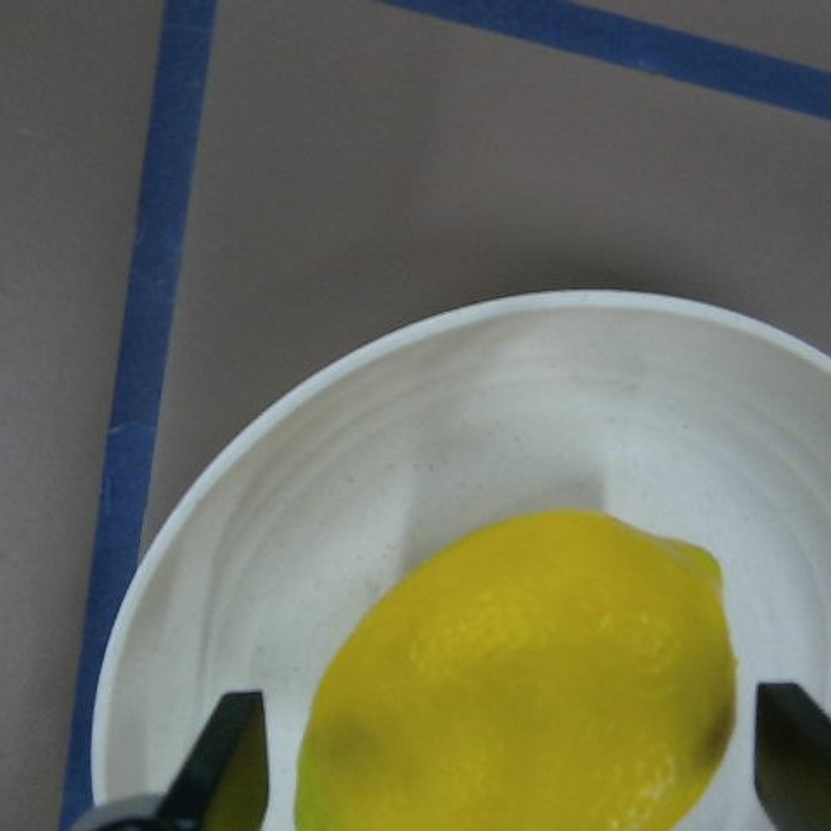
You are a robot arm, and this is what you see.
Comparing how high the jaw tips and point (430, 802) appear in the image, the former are higher.
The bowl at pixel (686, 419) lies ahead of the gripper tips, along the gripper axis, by 2.8 centimetres.
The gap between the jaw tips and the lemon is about 1.1 centimetres.
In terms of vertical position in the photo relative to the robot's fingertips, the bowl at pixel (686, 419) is further up.
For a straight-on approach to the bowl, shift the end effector 4.3 centimetres right and 5.4 centimetres up.
